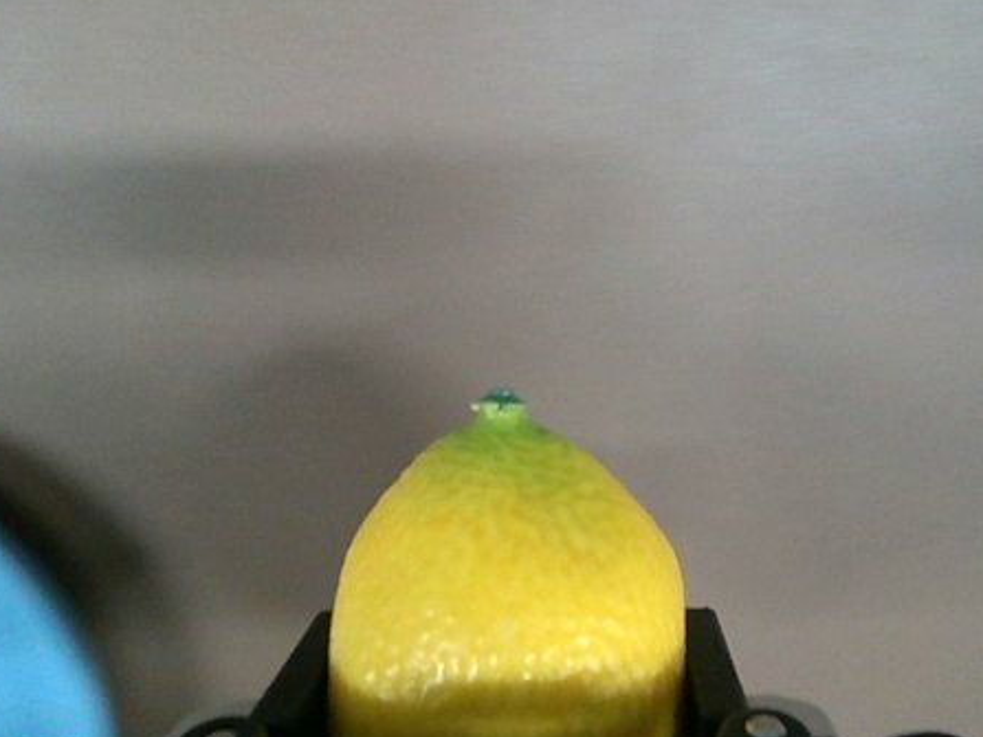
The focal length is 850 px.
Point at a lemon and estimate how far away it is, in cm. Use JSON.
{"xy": [506, 652], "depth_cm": 11.6}
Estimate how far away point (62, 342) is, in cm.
24.9
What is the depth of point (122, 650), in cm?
27.3
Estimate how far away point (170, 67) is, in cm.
23.3
